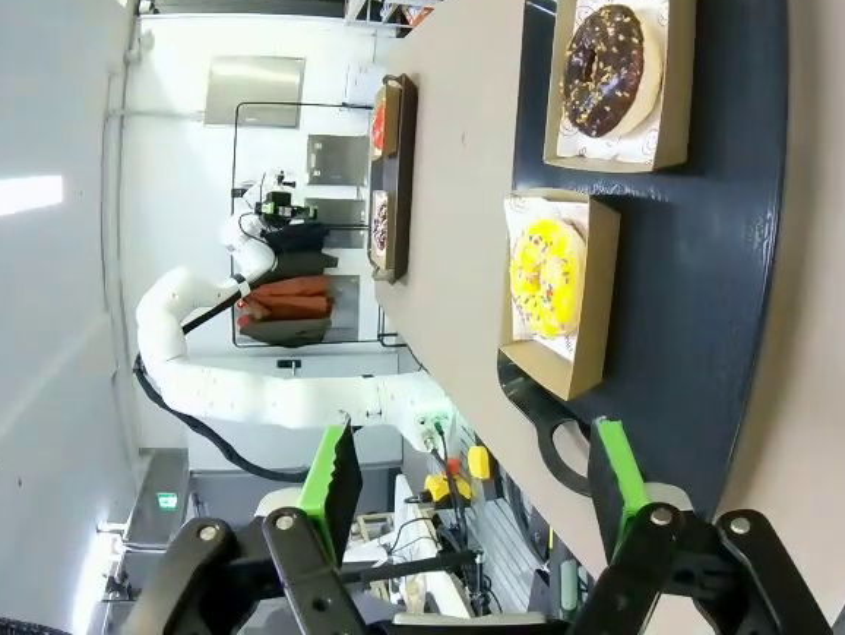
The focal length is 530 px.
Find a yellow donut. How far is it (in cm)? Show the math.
Pixel: (548, 258)
Edges: (540, 335), (552, 220)
Span in pixels = √((552 − 540)² + (335 − 220)²) = 116 px
Real span ≈ 9.2 cm
Depth = focal length × real span / span in pixels = 530 × 9.2 / 116 = 42.0 cm
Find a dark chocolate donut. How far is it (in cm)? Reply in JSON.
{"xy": [607, 46], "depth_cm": 31.3}
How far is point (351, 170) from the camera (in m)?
4.338
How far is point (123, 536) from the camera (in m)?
2.945
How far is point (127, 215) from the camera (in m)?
3.729
